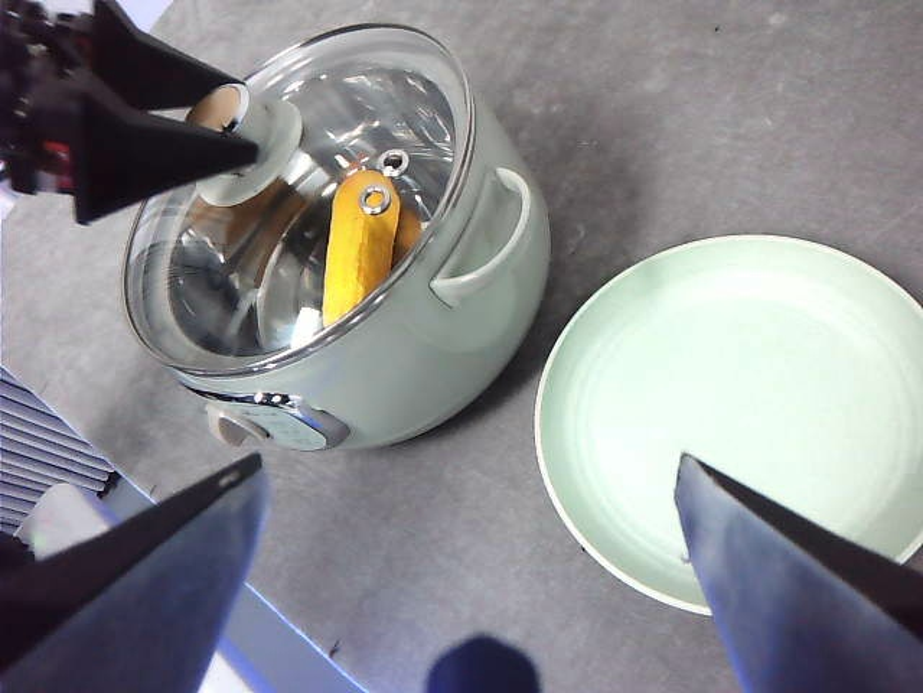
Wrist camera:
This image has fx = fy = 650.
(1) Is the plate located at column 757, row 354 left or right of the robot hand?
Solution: Right, as far as I can tell.
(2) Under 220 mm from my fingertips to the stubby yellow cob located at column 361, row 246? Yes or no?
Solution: No
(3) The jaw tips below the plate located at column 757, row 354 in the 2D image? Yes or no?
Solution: Yes.
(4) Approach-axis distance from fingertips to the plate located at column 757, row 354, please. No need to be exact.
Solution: About 211 mm along the axis.
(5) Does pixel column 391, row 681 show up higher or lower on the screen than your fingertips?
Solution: Pixel column 391, row 681 is lower in the shot.
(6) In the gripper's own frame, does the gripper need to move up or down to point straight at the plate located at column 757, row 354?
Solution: Shift down.
